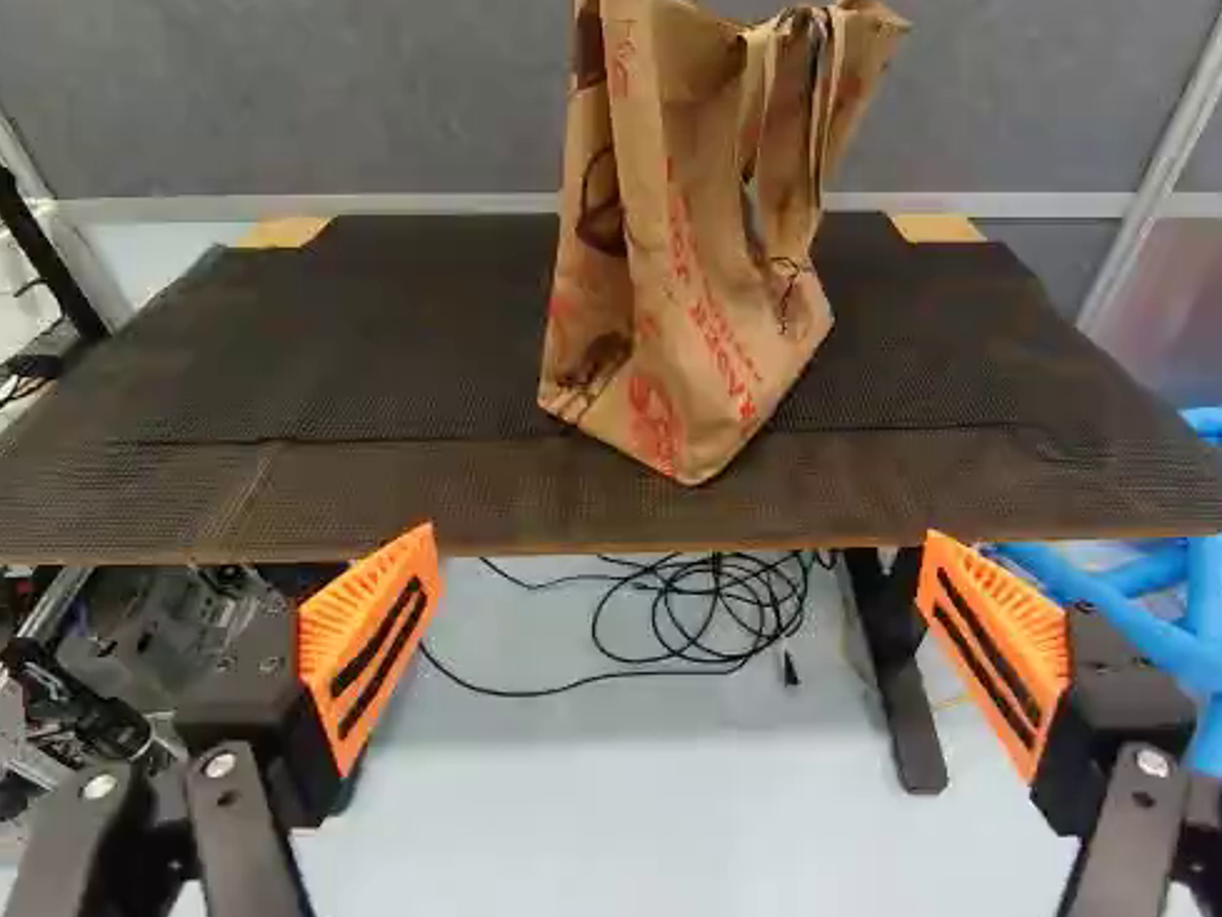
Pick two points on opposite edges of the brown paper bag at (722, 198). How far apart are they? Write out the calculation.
True span ≈ 31.4 cm
Edge pixels: (695, 483), (739, 26)
Span in pixels = sqrt((739 - 695)^2 + (483 - 26)^2) = 459 px
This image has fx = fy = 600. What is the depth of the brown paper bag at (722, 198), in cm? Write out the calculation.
Distance = focal length * true span / span in pixels = 600 * 31.4 / 459 = 41.0 cm
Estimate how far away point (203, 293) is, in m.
0.727
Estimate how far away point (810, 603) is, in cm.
115.6
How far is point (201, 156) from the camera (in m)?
0.877
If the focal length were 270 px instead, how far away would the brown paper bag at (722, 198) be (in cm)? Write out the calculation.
Distance = focal length * true span / span in pixels = 270 * 31.4 / 459 = 18.5 cm
